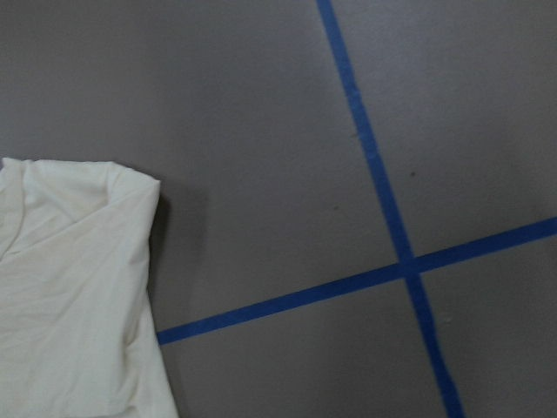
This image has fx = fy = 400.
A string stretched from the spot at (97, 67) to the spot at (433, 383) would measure 356 millimetres.
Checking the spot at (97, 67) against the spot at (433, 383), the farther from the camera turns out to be the spot at (97, 67).
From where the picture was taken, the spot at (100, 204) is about 325 millimetres away.
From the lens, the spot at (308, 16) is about 300 millimetres away.
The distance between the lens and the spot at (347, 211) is 274 millimetres.
